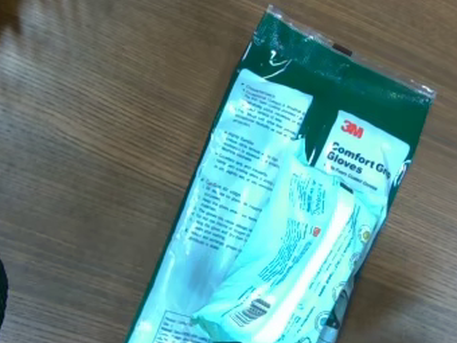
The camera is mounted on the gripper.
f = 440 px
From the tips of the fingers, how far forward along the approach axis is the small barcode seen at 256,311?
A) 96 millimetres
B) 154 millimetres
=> A) 96 millimetres
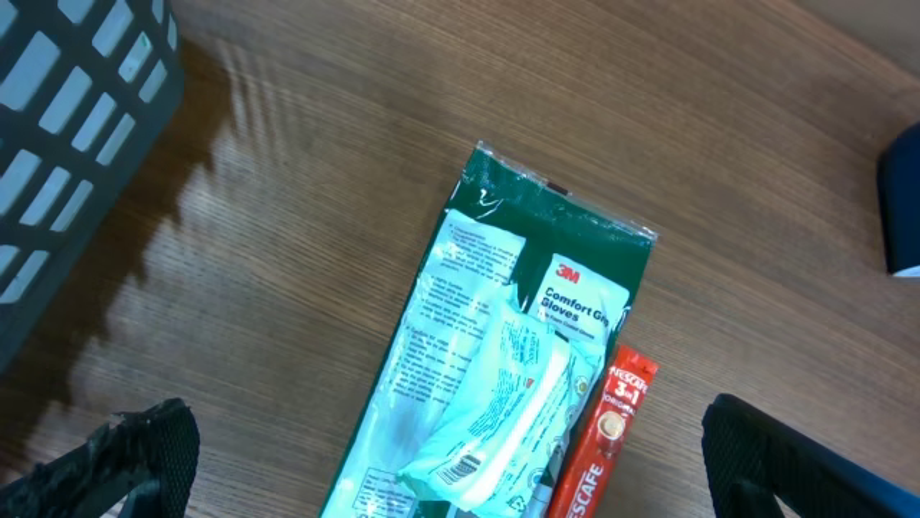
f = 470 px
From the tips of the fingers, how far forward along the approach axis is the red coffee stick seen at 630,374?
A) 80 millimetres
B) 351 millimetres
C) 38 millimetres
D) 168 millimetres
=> D) 168 millimetres
